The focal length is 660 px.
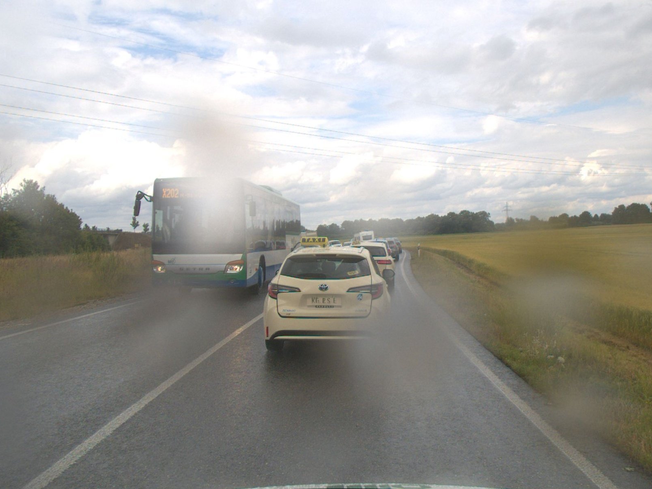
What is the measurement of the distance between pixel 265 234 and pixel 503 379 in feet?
52.8

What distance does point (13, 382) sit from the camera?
7.30m

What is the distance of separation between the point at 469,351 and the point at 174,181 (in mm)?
11124

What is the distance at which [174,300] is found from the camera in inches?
697

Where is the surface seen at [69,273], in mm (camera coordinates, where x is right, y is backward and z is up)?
(-9422, -24491, -1008)

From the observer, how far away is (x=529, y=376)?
7.49 m

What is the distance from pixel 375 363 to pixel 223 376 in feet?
6.53

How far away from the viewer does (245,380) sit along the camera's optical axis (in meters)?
7.45

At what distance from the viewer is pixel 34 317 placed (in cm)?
1402

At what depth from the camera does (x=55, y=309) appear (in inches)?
631

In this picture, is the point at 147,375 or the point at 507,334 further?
the point at 507,334

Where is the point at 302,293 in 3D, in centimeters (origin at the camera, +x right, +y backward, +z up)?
(-29, -825, -58)

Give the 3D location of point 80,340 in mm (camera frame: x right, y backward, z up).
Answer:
(-3871, -10490, -1449)

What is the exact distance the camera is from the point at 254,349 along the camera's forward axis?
855 centimetres

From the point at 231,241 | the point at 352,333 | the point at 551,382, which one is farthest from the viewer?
the point at 231,241

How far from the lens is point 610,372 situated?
7758 mm

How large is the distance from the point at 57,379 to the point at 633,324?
12562 millimetres

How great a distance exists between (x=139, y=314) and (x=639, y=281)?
18.7m

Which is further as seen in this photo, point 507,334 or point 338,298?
point 507,334

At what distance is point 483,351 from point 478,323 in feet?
10.3

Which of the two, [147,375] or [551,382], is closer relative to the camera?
[551,382]

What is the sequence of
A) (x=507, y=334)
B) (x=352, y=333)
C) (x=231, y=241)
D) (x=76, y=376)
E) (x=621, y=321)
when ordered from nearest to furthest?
1. (x=76, y=376)
2. (x=352, y=333)
3. (x=507, y=334)
4. (x=621, y=321)
5. (x=231, y=241)

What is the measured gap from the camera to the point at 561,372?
6.88 metres
